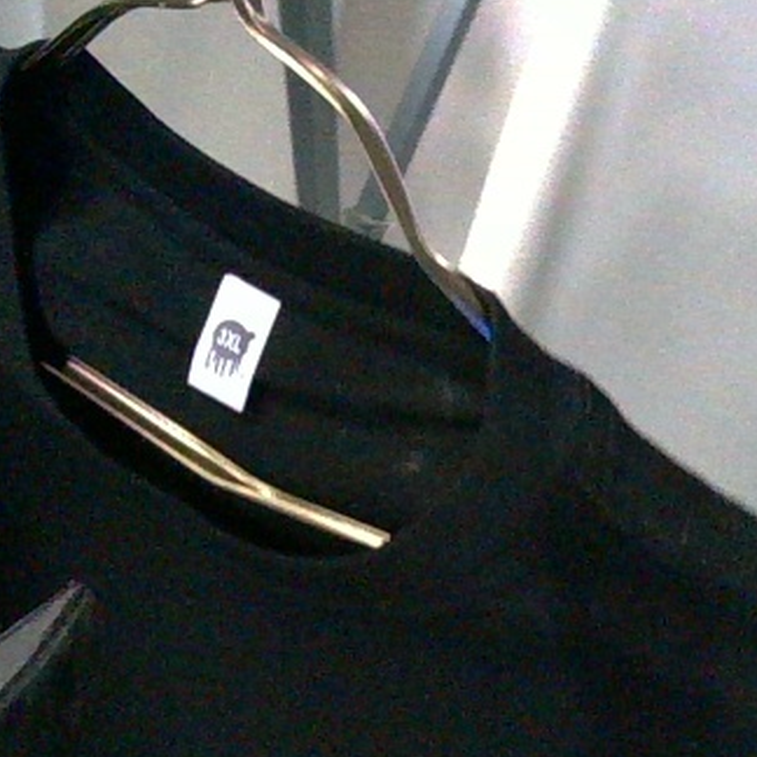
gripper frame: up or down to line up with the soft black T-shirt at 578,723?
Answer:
Down.
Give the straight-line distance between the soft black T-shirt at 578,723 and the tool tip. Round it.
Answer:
0.15 m.
